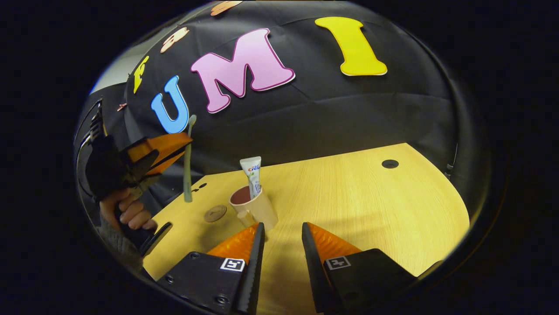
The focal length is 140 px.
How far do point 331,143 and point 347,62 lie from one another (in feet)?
1.10

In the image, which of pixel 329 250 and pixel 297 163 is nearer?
pixel 329 250

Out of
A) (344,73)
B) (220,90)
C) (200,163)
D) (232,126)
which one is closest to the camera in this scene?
(344,73)

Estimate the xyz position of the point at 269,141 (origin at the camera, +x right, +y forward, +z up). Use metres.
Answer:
(-0.042, 0.542, 0.086)

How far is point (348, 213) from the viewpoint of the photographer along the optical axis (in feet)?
0.77

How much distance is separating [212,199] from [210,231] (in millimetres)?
217

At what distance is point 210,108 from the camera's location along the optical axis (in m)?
0.48

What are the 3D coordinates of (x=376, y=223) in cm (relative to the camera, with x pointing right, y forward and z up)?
(16.8, 18.1, -12.2)

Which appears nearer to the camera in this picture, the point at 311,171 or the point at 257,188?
the point at 257,188

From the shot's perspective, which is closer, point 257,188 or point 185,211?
point 257,188

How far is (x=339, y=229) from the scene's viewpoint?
20.8 cm

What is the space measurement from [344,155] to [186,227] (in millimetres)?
633

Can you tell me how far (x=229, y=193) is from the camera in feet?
1.65

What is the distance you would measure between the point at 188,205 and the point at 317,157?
0.62 m

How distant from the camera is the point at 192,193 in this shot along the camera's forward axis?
2.124 feet

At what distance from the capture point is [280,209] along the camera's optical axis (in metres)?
0.33

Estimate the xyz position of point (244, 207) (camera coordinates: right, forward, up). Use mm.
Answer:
(-61, 225, -89)

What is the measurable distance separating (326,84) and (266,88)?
0.633 feet

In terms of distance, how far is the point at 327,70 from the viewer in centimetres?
33.4

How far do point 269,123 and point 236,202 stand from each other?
33.2 cm

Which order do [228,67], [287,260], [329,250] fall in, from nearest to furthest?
[329,250], [287,260], [228,67]

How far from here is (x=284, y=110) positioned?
445 millimetres

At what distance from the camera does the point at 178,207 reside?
524 millimetres
